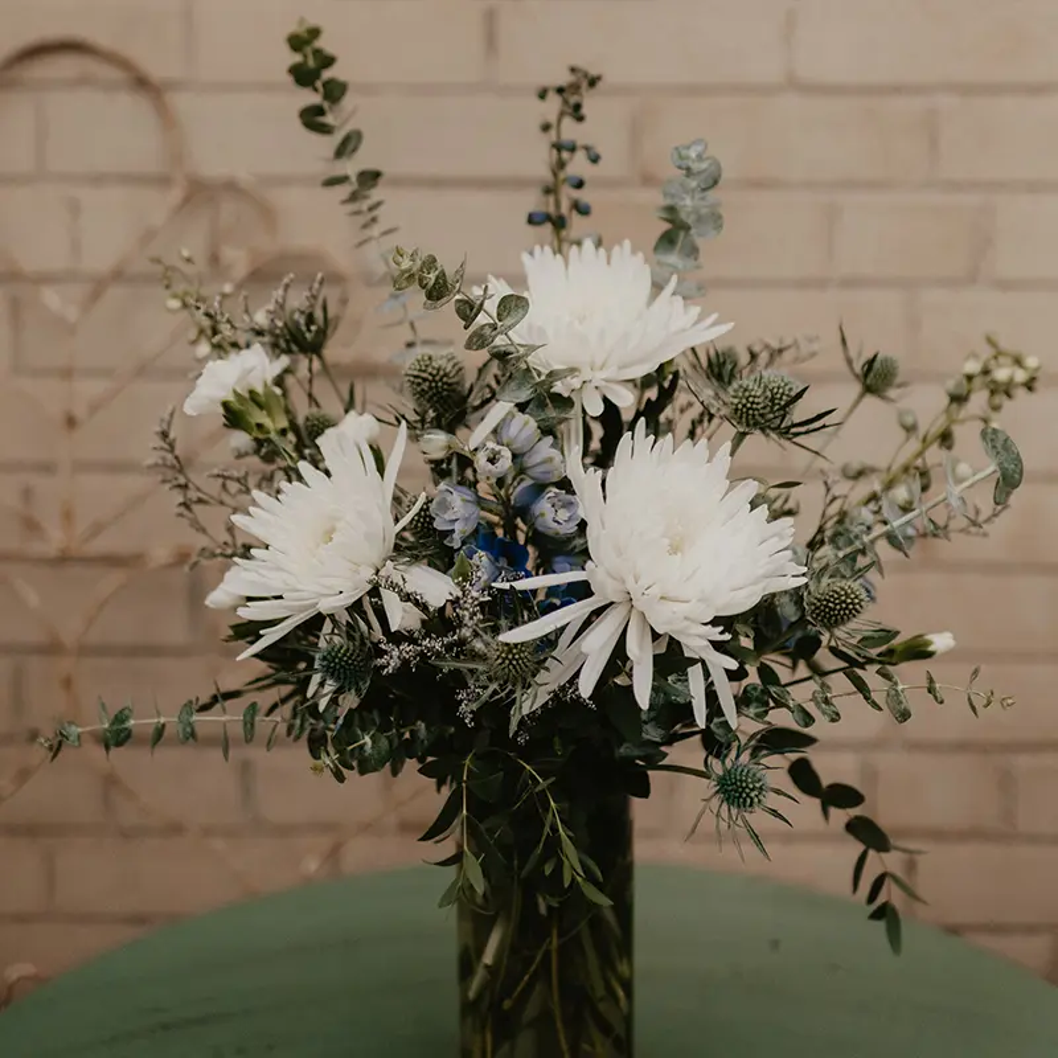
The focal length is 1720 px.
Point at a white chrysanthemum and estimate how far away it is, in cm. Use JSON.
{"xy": [661, 568], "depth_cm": 74.7}
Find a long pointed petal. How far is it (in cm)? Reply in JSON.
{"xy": [552, 620], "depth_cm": 75.8}
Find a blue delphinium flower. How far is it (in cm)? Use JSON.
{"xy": [496, 558], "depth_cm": 80.4}
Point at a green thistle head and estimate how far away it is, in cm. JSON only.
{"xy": [761, 401], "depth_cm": 82.7}
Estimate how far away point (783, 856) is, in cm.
141.9
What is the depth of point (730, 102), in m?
1.333
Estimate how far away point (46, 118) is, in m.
1.342
